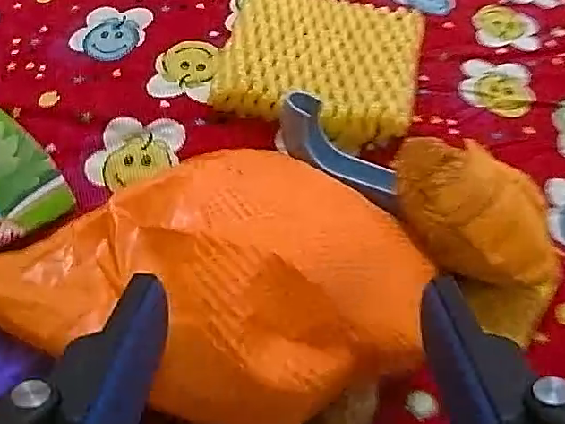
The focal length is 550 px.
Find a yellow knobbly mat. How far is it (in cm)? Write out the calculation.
Position in the image: (326, 55)
Edges: (225, 42), (416, 89)
Apparent size = √((416 − 225)² + (89 − 42)²) = 197 px
True size ≈ 7.9 cm
Distance from the camera = focal length × true size / apparent size = 550 × 7.9 / 197 = 22.1 cm
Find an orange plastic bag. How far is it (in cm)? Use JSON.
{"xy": [254, 288], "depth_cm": 12.6}
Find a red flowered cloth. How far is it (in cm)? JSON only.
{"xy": [93, 1], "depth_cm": 25.4}
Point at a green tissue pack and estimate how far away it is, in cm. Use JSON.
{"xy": [4, 162], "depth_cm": 16.6}
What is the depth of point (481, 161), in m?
0.164
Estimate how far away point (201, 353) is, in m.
0.120
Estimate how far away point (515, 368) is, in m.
0.083
